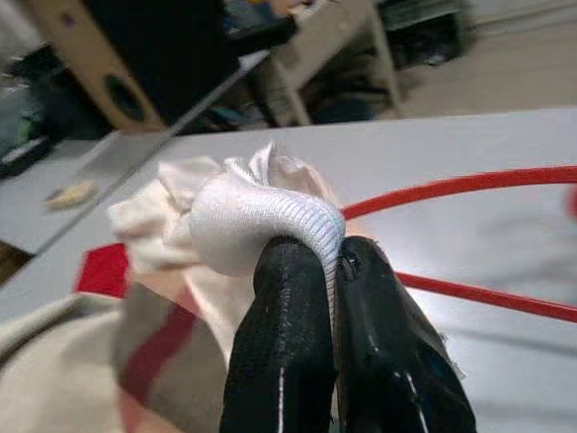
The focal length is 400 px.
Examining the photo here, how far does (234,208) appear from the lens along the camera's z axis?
0.10 metres

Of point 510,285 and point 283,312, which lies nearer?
point 283,312

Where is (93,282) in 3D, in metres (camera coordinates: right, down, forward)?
(-0.218, 0.074, 0.446)

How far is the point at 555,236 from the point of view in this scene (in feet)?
0.88

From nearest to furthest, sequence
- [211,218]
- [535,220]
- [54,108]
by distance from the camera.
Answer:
[211,218] → [535,220] → [54,108]

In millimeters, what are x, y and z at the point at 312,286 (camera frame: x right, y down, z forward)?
(4, 12, 70)

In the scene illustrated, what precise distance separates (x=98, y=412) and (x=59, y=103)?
967 millimetres

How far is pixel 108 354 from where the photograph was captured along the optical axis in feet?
0.68

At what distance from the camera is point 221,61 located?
0.88 metres

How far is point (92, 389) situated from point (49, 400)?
22 millimetres

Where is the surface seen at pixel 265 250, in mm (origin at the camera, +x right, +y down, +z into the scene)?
(-5, 7, 82)

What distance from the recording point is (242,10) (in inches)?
38.96

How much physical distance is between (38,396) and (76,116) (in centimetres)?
89.9

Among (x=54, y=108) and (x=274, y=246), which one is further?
(x=54, y=108)

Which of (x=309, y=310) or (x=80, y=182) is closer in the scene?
(x=309, y=310)

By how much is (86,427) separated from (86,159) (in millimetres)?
819

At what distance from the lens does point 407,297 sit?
0.226 ft

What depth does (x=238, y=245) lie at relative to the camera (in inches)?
3.88

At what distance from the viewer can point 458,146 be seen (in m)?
0.39

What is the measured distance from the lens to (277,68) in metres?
0.98

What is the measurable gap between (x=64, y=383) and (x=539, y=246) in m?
0.30

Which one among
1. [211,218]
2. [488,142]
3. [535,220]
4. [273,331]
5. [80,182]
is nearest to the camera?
[273,331]

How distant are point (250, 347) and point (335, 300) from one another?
0.064ft
